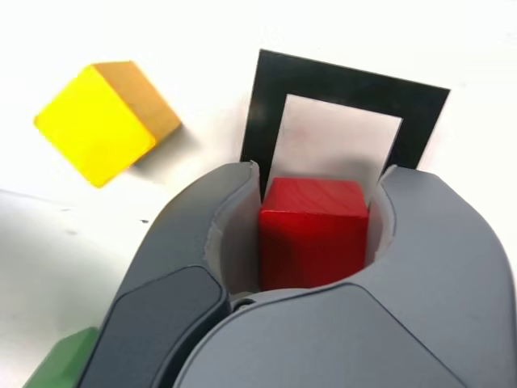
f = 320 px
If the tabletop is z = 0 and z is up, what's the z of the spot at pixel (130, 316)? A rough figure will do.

It's 5 in up.

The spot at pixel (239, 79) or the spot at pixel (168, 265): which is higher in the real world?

The spot at pixel (168, 265) is higher.

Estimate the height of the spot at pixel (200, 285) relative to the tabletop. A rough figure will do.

Its height is 4 in.

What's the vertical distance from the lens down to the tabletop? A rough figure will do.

It's 7 in up.

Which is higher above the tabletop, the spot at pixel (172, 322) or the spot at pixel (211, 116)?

It's the spot at pixel (172, 322).

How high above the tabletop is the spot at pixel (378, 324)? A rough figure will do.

It's 5 in up.

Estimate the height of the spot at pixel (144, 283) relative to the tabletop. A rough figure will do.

It's 4 in up.

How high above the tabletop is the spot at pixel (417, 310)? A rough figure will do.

It's 5 in up.

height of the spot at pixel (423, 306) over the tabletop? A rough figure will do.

It's 5 in up.

